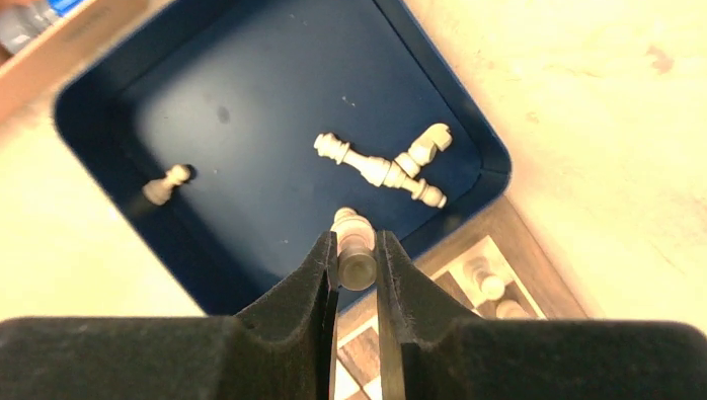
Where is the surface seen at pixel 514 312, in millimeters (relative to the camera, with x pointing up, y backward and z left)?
(-70, -273, -100)

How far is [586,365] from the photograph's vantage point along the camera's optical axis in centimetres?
3.2

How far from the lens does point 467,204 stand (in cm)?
26.2

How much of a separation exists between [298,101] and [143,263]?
148 mm

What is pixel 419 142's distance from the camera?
0.273m

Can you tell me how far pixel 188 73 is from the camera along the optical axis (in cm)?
27.7

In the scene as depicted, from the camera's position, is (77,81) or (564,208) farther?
(564,208)

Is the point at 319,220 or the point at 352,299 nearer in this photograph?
the point at 352,299

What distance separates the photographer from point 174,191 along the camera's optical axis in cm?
28.6

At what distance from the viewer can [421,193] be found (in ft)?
0.912

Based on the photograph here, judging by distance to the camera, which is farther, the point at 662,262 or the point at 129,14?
the point at 662,262

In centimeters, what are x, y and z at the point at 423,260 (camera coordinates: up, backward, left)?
(-3.7, -27.2, -4.4)

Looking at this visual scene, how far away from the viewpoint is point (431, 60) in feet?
0.795

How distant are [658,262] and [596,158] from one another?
8.9 cm

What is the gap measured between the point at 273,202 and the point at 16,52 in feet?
0.540

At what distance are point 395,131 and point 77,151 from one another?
7.08 inches

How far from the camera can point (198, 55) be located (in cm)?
27.5

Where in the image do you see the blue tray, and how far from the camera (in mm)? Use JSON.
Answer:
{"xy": [98, 96], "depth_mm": 253}
